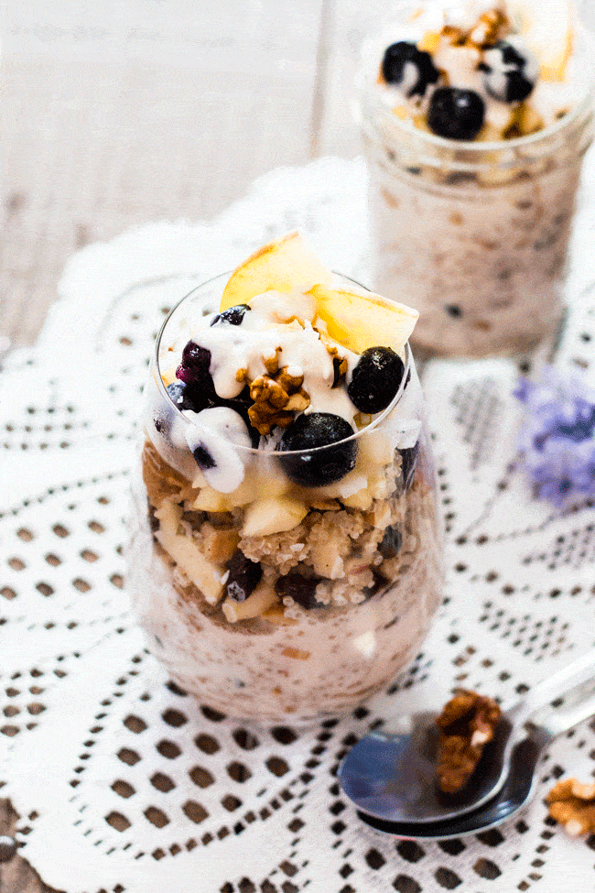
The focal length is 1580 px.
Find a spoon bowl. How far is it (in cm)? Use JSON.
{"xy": [480, 815], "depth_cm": 39.2}
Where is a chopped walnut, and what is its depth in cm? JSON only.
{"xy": [463, 737], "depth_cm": 40.0}
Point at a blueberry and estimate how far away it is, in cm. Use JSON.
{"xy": [321, 458], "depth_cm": 33.6}
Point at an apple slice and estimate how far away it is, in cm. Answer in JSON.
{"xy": [275, 271], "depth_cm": 36.2}
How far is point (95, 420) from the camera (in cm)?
47.4
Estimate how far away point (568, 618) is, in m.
0.432
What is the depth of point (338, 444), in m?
0.337
